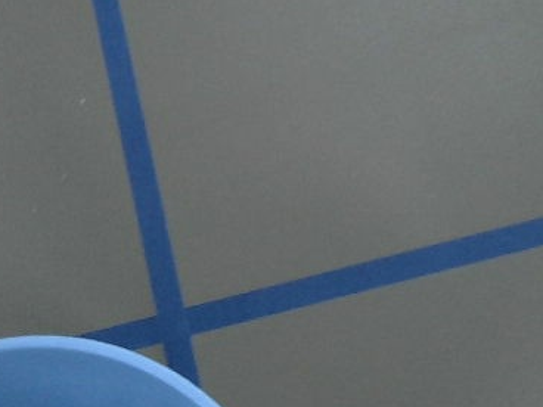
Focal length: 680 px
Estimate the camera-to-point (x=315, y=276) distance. That's 23.8 centimeters.
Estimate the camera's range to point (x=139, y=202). Depth: 24.6 centimeters.
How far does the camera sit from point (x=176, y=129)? Looks like 25.5 centimeters.
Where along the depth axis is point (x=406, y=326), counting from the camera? It's 23.4 centimeters away.
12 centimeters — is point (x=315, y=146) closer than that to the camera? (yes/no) no
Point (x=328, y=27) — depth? Around 26.7 centimeters.
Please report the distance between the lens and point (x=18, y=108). It's 25.8 centimeters away.
